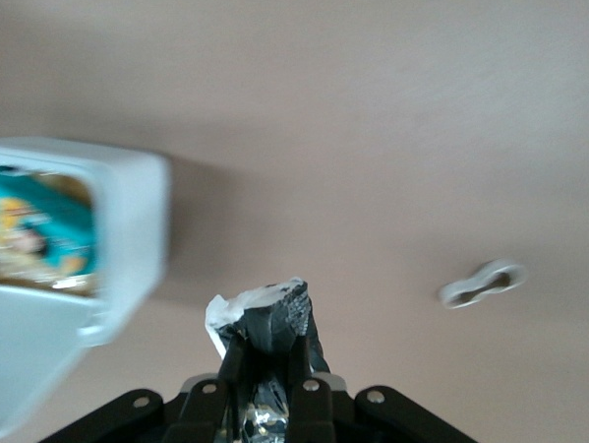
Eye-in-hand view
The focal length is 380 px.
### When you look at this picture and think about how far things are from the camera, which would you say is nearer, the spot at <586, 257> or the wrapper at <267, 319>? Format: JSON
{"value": "wrapper at <267, 319>"}

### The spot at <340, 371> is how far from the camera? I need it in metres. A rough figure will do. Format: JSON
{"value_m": 0.43}

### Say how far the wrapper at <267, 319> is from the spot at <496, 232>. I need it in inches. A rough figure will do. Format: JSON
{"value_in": 12}

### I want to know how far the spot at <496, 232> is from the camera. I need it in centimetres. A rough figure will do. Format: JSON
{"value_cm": 37}

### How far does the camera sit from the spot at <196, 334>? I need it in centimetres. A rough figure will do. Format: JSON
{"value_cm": 43}

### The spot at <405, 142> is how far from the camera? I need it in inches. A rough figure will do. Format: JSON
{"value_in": 14}

